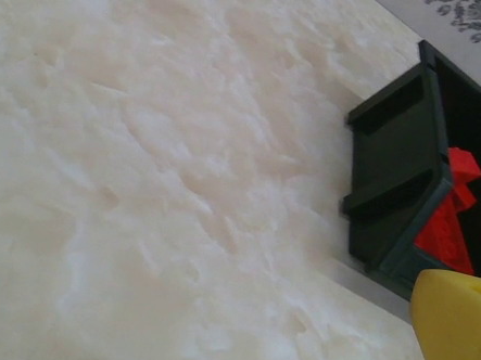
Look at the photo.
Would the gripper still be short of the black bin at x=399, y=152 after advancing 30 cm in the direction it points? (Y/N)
N
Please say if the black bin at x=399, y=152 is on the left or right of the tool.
right
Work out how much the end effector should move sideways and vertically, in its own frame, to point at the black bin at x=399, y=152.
right 13.1 cm / down 6.1 cm
